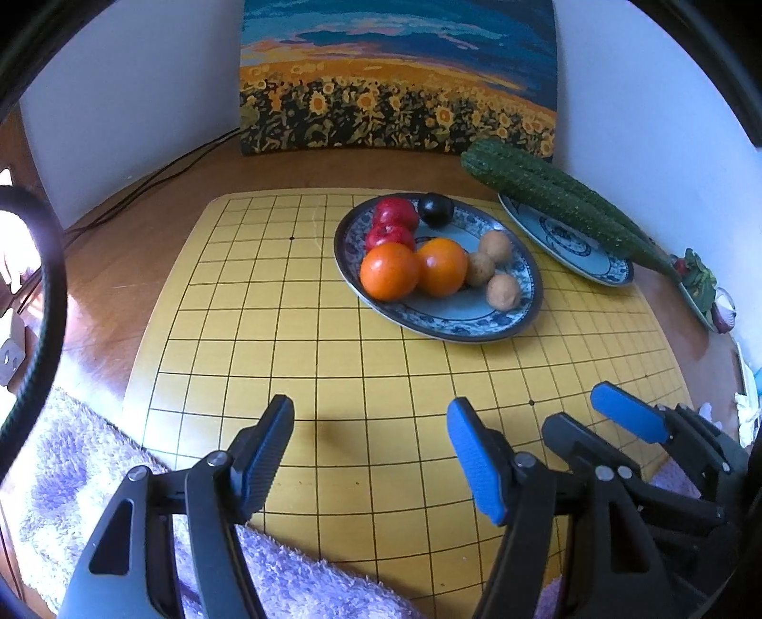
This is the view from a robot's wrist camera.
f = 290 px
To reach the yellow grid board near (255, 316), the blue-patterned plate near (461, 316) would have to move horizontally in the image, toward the left.
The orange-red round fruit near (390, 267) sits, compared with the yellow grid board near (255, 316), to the right in the photo.
